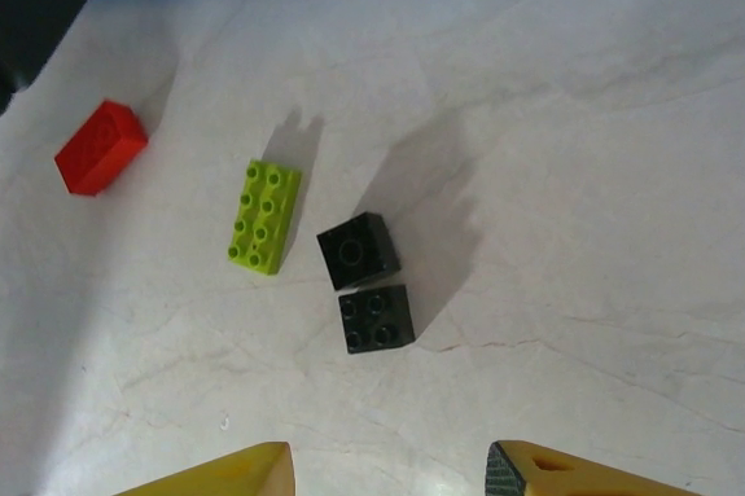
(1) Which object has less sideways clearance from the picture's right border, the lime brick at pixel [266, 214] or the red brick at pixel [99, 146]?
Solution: the lime brick
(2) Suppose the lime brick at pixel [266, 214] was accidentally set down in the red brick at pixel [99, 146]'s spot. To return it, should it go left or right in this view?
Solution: right
